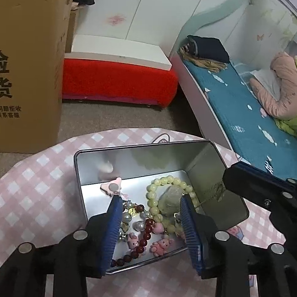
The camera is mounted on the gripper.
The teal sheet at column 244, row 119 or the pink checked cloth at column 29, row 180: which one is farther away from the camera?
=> the teal sheet
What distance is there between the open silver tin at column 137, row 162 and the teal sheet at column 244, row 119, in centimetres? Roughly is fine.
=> ~101 centimetres
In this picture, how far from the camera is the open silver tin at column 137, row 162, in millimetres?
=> ~187 millimetres
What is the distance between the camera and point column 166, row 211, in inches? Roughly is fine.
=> ~8 inches
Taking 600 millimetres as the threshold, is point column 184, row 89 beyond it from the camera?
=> yes
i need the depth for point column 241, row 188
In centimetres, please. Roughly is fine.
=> ~11 centimetres
